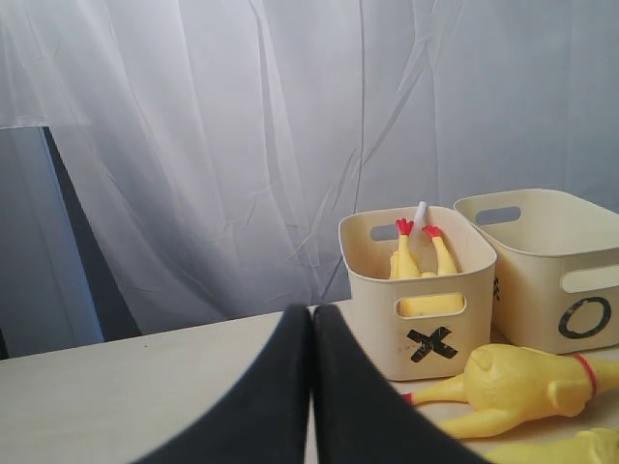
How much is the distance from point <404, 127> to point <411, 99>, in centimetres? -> 5.0 cm
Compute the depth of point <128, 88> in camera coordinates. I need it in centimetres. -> 81.3 cm
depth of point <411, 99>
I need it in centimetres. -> 84.0 cm
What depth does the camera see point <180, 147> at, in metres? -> 0.848 m
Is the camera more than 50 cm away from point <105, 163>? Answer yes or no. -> Yes
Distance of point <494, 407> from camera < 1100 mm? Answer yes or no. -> Yes
